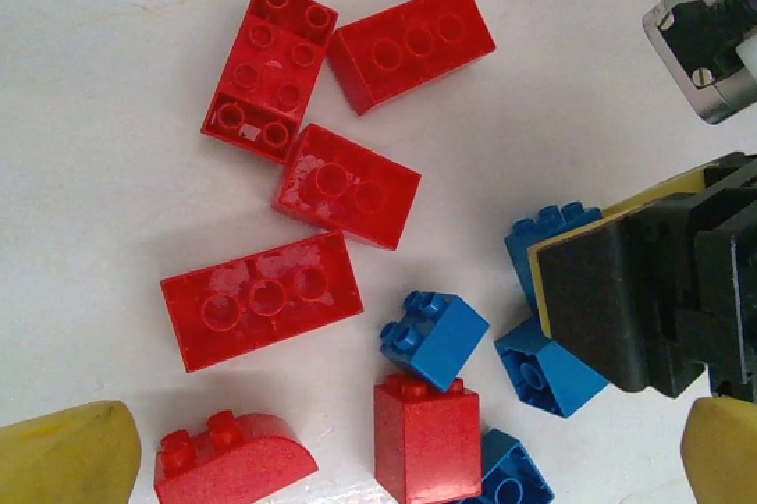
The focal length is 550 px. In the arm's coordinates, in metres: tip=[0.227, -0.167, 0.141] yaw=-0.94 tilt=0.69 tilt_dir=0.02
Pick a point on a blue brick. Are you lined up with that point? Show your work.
Blue brick: pixel (437, 333)
Where the gripper would land, going straight down: (268, 348)
Offset right in the picture ≈ 0.056 m
Offset up in the picture ≈ 0.005 m
Picture right, in the arm's axes = (cos(yaw), sin(yaw)) = (cos(-0.94), sin(-0.94)) = (0.590, -0.808)
Picture up, in the arm's axes = (-sin(yaw), cos(yaw)) = (0.808, 0.590)
Move = offset right · picture right + offset up · picture up = 0.056 · (0.590, -0.808) + 0.005 · (0.808, 0.590) = (0.037, -0.042) m
Target = tip + move = (0.227, -0.167) + (0.037, -0.042) = (0.264, -0.209) m
Length of the move = √(0.037² + (-0.042)²) = 0.056 m
Lined up (within 0.02 m)? 0.056 ≥ 0.02, so no
